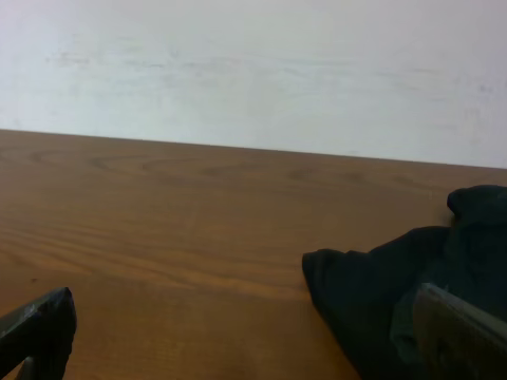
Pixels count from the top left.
* **left or right from the jaws to the dark fabric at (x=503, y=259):** Right.
* **distance from camera to the dark fabric:** 30.0 centimetres.
